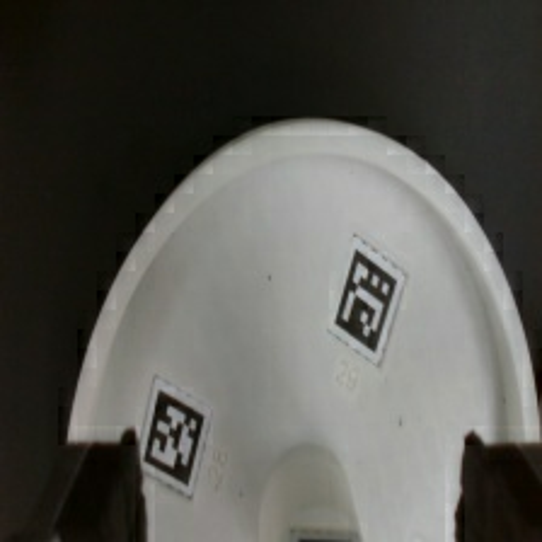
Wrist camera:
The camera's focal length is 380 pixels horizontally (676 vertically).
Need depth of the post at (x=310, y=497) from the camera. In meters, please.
About 0.159 meters from the camera.

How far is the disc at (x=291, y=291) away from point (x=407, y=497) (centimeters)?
I get 7.8 centimeters.

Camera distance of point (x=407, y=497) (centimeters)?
17.7 centimeters from the camera.

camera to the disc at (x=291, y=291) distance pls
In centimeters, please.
Around 15.9 centimeters.

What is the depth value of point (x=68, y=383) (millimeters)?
Close to 159 millimeters.

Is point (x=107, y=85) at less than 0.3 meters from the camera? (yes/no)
Yes

